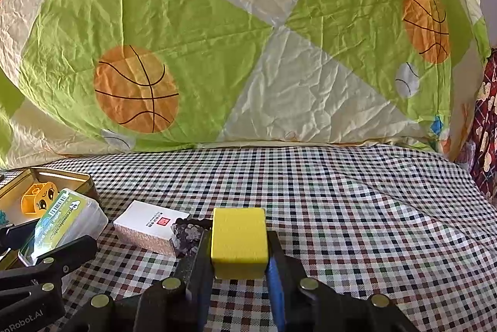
> Quick one: is the yellow sponge block at pixel (239,253) under 1 cm wide? Answer yes or no.
no
